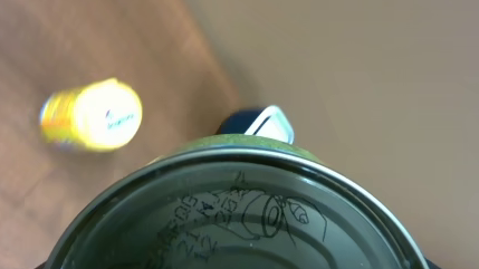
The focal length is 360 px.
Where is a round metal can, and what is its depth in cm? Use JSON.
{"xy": [235, 240], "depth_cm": 6.9}
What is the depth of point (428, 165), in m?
0.56
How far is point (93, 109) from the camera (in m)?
0.29
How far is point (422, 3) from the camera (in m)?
0.40
